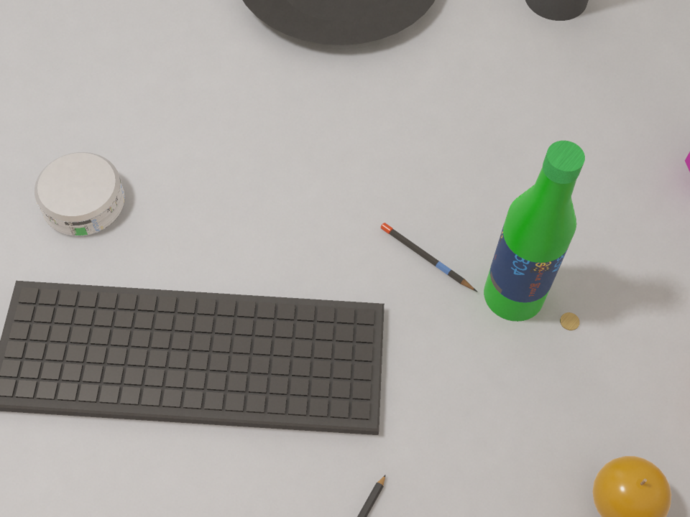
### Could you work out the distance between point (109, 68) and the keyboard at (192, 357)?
Approximately 15 inches

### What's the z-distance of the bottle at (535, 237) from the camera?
Approximately 32 inches

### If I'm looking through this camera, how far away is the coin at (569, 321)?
Approximately 37 inches

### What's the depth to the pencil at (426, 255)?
Approximately 38 inches

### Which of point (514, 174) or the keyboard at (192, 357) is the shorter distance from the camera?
The keyboard at (192, 357)

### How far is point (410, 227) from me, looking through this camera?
Approximately 39 inches

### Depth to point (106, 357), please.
Approximately 35 inches

